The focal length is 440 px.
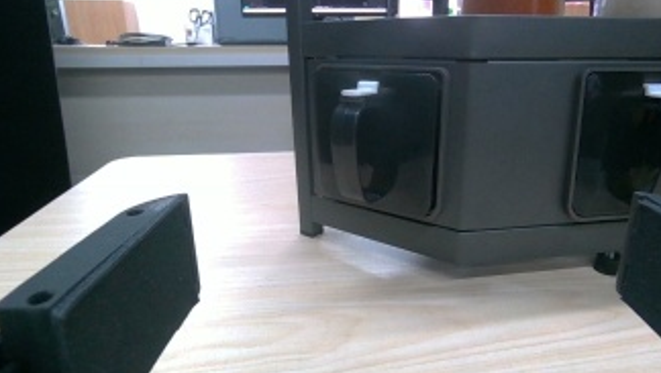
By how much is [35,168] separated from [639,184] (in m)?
1.40

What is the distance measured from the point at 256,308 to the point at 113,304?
0.15 metres

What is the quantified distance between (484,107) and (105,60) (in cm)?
155.7

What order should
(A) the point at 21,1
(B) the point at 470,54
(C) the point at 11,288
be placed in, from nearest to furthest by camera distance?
(B) the point at 470,54 → (C) the point at 11,288 → (A) the point at 21,1

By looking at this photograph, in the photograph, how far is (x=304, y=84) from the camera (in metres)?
0.25

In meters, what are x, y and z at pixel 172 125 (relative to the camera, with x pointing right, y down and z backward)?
(-0.547, -0.215, -1.581)

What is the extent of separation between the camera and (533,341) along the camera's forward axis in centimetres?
18.0

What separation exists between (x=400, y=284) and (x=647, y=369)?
111mm

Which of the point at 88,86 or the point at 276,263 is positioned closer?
the point at 276,263

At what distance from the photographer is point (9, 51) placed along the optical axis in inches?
46.12

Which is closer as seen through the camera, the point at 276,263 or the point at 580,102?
the point at 580,102

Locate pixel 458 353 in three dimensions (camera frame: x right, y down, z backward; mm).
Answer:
(51, 67, -174)

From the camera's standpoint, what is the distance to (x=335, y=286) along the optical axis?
9.10 inches

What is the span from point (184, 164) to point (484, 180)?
0.36 m

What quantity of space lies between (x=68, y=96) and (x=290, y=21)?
5.096 feet

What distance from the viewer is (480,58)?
0.627ft

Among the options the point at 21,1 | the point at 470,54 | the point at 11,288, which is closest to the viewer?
the point at 470,54

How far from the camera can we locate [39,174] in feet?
4.10

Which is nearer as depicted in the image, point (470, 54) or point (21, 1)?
point (470, 54)

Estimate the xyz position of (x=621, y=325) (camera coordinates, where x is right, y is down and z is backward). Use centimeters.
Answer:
(13.0, 6.2, -18.8)

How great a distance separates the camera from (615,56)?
202mm

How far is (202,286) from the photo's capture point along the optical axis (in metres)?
0.23

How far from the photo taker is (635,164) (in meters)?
0.20
